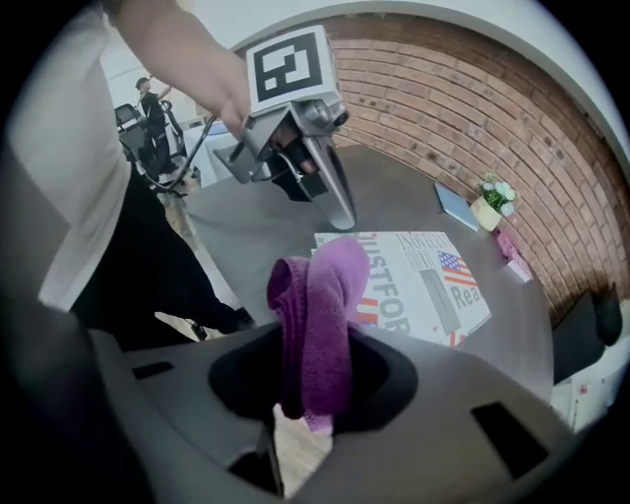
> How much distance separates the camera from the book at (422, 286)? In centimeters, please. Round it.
roughly 16 centimeters
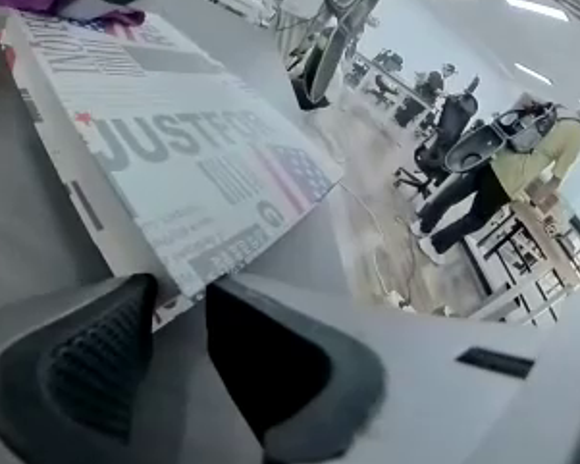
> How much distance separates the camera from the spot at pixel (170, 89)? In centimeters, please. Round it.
roughly 15 centimeters
